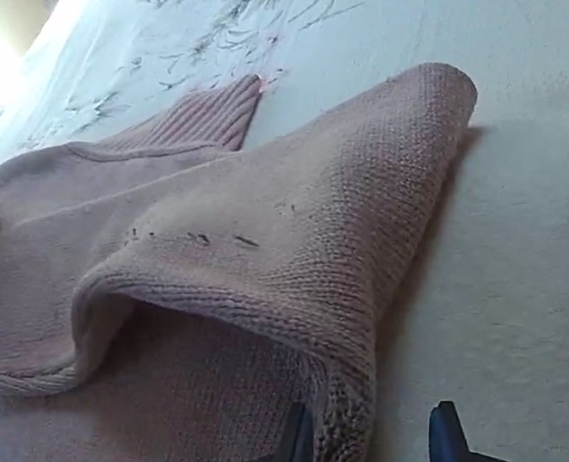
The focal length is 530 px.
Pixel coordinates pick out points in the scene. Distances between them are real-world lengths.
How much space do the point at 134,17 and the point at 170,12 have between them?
0.241 feet

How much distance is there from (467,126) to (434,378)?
0.111 m

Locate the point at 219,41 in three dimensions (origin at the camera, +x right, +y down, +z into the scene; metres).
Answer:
(-0.083, -0.229, 0.610)

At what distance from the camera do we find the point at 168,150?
36.2 cm

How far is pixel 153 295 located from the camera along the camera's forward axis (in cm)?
14.8

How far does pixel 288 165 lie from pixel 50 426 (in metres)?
0.157

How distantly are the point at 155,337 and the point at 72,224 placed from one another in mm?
127

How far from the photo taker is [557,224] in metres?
0.154

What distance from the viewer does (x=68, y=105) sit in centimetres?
67.8

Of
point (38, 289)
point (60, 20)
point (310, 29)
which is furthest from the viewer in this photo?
point (60, 20)

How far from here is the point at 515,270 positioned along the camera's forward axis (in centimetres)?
14.9

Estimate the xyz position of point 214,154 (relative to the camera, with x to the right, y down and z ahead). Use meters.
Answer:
(-0.046, -0.049, 0.337)

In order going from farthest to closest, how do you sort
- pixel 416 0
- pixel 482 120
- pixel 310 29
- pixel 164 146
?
1. pixel 310 29
2. pixel 416 0
3. pixel 164 146
4. pixel 482 120

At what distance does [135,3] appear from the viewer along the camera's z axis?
78.7 centimetres

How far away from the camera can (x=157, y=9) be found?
0.750 m

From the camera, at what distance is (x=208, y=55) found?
0.599 metres

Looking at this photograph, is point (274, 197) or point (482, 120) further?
point (482, 120)

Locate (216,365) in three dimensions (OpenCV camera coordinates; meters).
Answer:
(-0.024, 0.045, 0.173)

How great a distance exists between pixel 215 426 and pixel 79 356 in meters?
0.072

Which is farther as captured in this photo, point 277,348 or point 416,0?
point 416,0

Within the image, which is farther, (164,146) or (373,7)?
(373,7)

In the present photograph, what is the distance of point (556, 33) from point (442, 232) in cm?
23.9

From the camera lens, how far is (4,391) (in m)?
0.232
